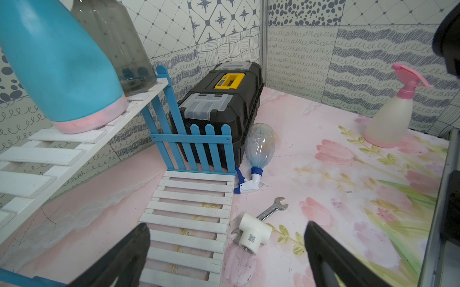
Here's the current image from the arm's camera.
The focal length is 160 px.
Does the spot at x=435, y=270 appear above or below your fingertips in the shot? Below.
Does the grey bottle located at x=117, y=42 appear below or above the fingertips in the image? Above.
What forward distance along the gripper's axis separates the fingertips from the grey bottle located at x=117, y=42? 7.5 inches.
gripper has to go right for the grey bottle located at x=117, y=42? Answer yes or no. No
